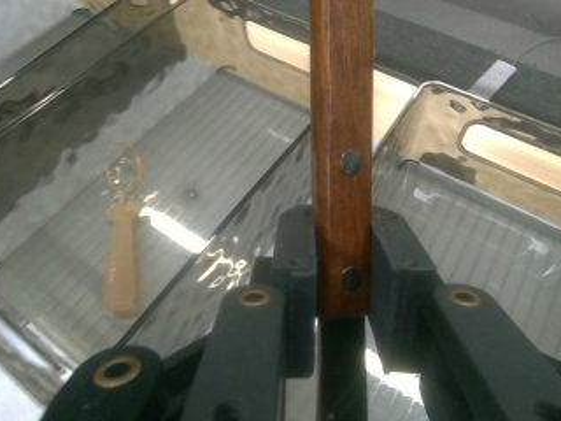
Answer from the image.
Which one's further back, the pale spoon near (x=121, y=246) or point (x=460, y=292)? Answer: The pale spoon near (x=121, y=246)
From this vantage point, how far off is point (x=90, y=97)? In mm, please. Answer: 268 mm
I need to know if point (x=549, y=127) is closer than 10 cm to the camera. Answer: No
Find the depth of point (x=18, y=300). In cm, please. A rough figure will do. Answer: 26 cm
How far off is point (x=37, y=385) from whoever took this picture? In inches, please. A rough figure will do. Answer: 9 in
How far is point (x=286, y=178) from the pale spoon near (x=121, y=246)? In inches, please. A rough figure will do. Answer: 5 in
